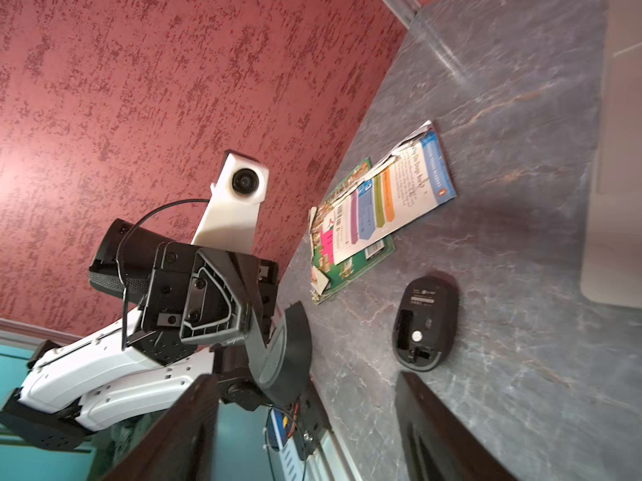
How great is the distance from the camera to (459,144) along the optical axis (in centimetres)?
38.2

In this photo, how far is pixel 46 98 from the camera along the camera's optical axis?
449 millimetres

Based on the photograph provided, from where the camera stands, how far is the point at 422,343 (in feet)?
0.935

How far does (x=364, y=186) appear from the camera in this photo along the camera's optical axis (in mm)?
508

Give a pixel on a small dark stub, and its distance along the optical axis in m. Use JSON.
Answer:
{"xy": [422, 353], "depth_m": 0.289}

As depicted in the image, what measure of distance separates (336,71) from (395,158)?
1.043 ft

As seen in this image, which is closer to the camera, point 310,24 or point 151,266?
point 151,266

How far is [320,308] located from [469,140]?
1.109 feet

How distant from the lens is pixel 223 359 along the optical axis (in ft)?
1.322

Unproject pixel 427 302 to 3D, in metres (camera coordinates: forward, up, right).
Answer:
(0.303, -0.062, 0.115)

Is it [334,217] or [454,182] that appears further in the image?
[334,217]

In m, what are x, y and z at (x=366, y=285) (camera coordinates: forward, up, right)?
(0.426, -0.064, 0.070)

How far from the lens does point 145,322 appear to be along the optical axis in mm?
188

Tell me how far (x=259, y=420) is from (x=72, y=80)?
0.687m

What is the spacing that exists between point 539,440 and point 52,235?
2.580 ft

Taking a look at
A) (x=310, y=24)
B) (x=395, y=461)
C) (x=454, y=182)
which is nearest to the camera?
(x=395, y=461)

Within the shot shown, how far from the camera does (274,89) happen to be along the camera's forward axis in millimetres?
601

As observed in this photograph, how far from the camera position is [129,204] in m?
0.553
